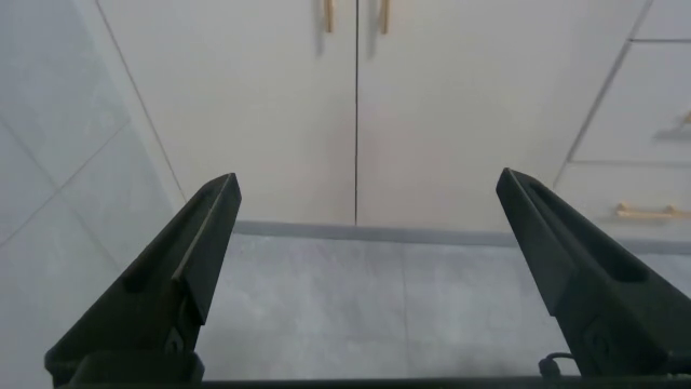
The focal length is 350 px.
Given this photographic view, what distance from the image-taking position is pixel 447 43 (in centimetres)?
53.9

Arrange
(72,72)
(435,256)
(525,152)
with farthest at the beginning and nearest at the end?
(435,256)
(525,152)
(72,72)

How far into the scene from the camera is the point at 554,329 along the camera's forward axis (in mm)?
776

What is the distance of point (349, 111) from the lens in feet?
2.094

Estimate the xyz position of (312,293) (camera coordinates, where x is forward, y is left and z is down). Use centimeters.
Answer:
(86.7, 8.4, 23.6)

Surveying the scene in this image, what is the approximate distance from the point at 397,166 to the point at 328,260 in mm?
355

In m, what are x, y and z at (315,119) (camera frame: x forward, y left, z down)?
(0.654, 0.057, -0.146)

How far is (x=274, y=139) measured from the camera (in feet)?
2.277

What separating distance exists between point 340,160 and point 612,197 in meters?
0.594

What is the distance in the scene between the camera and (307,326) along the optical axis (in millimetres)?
800

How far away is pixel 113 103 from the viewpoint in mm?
625

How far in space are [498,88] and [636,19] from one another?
0.651ft

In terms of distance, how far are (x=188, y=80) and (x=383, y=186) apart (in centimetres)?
43.2

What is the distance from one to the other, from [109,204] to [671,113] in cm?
100.8

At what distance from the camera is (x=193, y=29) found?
1.795ft

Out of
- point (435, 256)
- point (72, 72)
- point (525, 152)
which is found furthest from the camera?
point (435, 256)

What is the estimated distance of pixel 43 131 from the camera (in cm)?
49.0

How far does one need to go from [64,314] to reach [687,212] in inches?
48.59

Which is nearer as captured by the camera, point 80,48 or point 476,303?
point 80,48

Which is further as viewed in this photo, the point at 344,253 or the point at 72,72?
the point at 344,253

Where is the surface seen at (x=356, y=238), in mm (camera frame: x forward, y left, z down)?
(988, -29, 113)

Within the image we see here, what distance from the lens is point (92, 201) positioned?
1.925 ft

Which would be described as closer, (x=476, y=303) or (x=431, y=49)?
(x=431, y=49)
